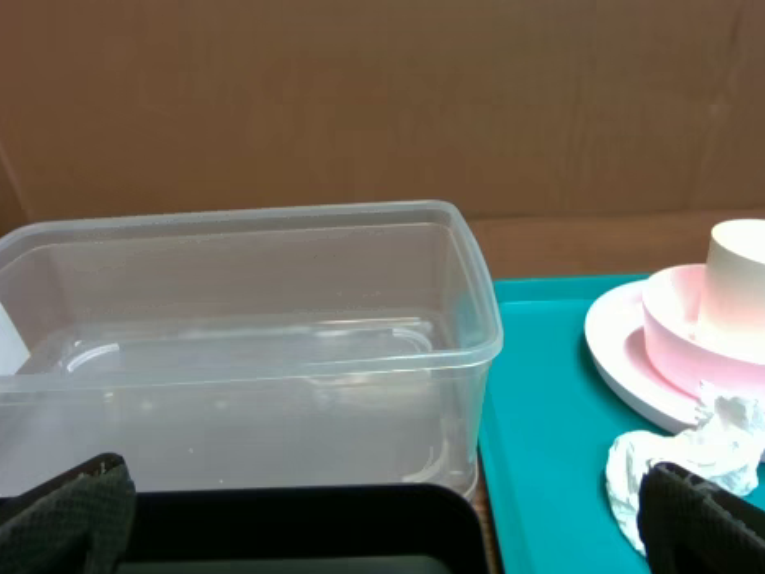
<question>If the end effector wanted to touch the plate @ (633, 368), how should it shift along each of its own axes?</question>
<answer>Right 0.164 m, down 0.128 m, forward 0.226 m</answer>
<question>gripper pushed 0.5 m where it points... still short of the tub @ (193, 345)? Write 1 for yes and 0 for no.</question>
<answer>0</answer>
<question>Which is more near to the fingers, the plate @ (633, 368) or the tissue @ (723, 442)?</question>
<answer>The tissue</answer>
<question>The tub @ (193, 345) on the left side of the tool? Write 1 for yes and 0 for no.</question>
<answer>1</answer>
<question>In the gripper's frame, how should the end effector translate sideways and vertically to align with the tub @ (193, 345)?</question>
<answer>Left 0.152 m, down 0.146 m</answer>
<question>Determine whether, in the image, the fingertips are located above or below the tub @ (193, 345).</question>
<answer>Below</answer>
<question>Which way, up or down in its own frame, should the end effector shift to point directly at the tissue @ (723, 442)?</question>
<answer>Down</answer>
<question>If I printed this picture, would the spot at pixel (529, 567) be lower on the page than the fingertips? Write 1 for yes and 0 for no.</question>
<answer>1</answer>
